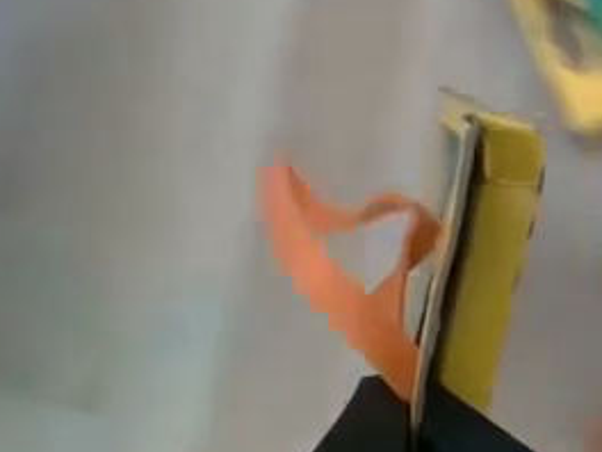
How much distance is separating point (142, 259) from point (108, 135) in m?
0.05

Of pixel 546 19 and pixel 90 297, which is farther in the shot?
pixel 90 297

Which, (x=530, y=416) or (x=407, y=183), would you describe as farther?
(x=407, y=183)

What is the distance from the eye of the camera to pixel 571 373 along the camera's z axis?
213 millimetres

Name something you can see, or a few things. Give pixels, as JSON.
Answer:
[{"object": "orange rubber band", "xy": [338, 268]}]

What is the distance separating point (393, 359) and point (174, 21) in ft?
0.74

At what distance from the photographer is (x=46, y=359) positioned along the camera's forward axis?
288 mm

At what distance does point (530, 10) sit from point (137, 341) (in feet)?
0.58

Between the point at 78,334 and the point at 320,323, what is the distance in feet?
0.33

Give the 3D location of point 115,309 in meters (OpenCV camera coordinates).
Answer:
(-0.070, 0.032, 0.280)

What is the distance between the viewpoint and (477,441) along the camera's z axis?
8.1 cm

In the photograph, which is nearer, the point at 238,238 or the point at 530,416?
the point at 530,416

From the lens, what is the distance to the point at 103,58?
12.04 inches

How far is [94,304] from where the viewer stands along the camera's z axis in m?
0.28

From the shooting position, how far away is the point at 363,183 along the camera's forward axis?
0.823 feet

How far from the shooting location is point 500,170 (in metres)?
0.09

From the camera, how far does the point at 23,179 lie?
0.31 m

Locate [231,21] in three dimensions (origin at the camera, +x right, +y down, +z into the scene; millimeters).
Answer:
(-26, -76, 285)
